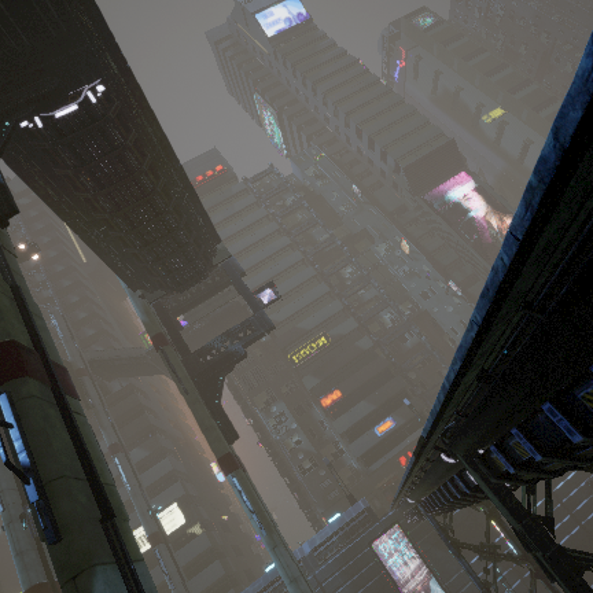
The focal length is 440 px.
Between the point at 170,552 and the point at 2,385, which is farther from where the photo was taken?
the point at 170,552

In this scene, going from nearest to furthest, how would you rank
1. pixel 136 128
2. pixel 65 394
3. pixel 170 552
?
pixel 65 394 → pixel 136 128 → pixel 170 552

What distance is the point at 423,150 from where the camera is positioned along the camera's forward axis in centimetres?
6090

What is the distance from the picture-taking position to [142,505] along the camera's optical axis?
3863 cm

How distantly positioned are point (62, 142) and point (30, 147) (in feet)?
6.03

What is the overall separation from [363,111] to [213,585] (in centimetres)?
6340

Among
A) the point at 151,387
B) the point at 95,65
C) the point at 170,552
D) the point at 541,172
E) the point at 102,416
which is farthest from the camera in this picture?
the point at 151,387

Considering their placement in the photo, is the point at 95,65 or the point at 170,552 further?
the point at 170,552

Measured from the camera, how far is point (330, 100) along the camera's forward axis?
6836 cm

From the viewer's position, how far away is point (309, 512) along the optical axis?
44.7 meters

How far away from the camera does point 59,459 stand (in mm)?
9339

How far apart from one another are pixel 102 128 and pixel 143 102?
2.98m

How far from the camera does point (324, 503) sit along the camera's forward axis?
43518 mm

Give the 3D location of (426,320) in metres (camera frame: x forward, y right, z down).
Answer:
(56.02, 17.28, 3.19)

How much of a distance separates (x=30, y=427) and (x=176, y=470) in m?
43.6

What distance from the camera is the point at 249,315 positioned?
5078 centimetres

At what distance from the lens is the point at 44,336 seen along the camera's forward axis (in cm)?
1263

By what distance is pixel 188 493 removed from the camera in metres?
47.9

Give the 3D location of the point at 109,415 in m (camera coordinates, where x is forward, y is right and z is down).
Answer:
(44.42, -17.72, 11.56)

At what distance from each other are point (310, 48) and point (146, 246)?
65.8 meters

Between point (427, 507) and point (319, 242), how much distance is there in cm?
4658

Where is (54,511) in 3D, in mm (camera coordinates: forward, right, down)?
(8631, -4453, 4034)

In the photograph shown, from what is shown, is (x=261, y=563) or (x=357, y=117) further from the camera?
(x=357, y=117)
